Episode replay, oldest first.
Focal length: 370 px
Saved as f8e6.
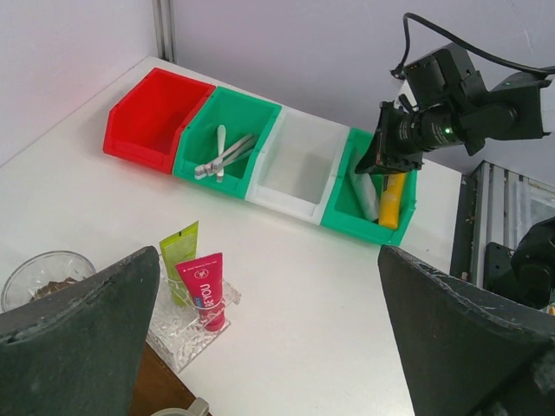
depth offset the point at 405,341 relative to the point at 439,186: -0.575 m
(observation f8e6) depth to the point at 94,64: 0.674 m
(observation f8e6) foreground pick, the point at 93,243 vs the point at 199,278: the point at 199,278
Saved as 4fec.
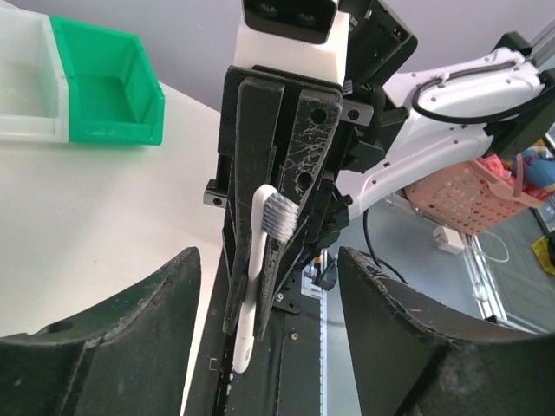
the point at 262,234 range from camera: 0.161 m
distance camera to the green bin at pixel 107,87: 0.578 m
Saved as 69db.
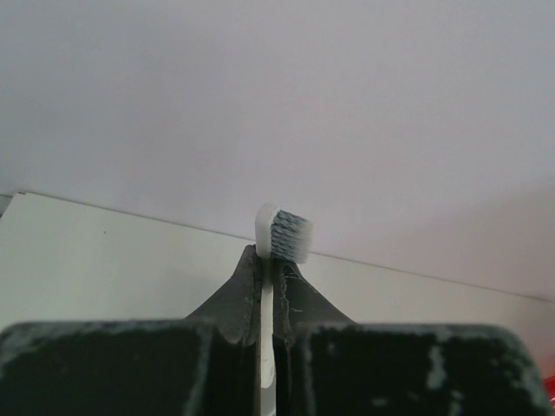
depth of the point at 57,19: 0.272 m
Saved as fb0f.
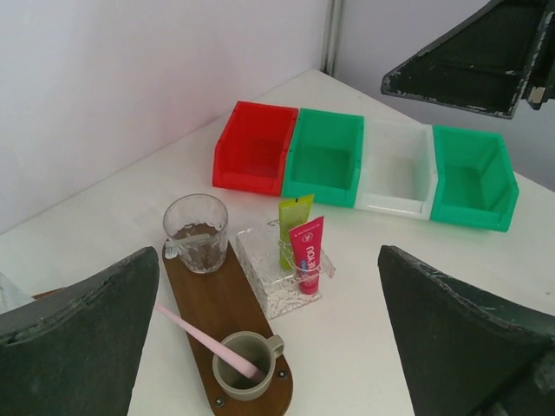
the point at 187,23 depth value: 0.626 m
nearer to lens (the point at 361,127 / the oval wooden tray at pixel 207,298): the oval wooden tray at pixel 207,298
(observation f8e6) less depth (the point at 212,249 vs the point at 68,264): the point at 68,264
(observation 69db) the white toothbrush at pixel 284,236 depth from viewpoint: 0.121 m
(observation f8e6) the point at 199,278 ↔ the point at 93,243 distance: 0.232 m
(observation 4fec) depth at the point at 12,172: 0.422 m
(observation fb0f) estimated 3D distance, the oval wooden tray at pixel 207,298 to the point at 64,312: 0.437 m
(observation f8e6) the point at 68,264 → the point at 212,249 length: 0.198 m
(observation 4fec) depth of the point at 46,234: 0.400 m
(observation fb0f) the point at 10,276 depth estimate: 0.550 m
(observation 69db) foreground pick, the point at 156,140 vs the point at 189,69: the point at 189,69
